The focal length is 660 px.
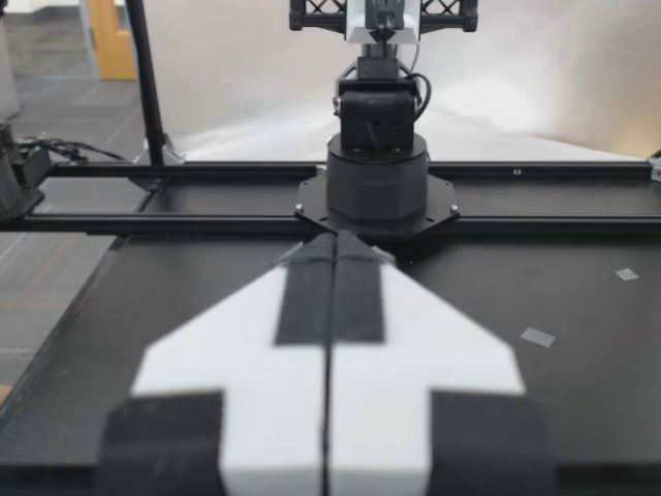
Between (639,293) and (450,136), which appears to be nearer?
(639,293)

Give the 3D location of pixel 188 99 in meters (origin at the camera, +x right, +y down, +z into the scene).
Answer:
(-0.209, -0.238, 0.990)

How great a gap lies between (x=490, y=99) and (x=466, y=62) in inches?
2.66

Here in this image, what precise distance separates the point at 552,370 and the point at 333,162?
31.6 cm

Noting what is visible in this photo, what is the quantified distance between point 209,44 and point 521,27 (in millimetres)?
445

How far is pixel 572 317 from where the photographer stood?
0.645 m

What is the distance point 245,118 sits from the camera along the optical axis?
0.999 meters

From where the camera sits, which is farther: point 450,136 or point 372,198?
point 450,136

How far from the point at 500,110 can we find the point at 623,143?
0.629 ft

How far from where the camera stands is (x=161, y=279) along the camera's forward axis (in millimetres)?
734

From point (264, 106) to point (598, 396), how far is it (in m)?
0.642

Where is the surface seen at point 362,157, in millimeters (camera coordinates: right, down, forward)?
(37, -107, 702)

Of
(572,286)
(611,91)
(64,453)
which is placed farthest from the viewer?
(611,91)

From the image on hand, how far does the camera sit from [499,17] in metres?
0.926

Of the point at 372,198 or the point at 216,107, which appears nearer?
the point at 372,198

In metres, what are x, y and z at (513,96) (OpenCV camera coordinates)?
(0.278, -0.240, 0.980)

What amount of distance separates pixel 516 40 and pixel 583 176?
0.216 meters

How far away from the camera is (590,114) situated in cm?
97.7

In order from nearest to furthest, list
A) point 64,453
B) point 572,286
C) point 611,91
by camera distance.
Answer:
point 64,453 < point 572,286 < point 611,91

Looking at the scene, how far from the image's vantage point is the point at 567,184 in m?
0.922

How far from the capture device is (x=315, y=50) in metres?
0.935

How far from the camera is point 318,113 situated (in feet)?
3.227

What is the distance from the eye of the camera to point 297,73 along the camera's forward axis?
955mm
